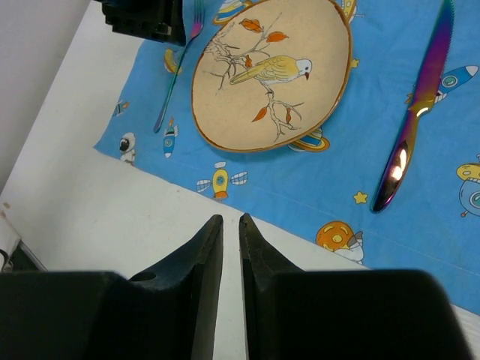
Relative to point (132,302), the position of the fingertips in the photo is higher.
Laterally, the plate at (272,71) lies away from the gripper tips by 43 millimetres right.
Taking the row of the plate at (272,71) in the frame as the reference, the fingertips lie below it.
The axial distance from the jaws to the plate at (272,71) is 237 millimetres.
